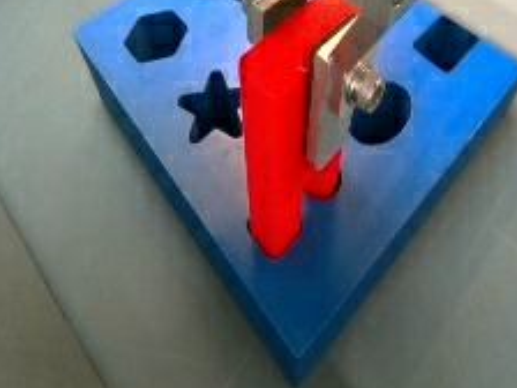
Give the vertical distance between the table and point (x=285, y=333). 48 mm
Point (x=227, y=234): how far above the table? 47 mm
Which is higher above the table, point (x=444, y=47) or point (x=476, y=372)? Point (x=444, y=47)
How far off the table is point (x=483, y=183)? 0 mm
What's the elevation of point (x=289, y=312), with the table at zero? 48 mm
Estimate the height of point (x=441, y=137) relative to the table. 47 mm
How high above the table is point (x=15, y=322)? 27 mm
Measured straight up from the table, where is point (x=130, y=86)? 47 mm
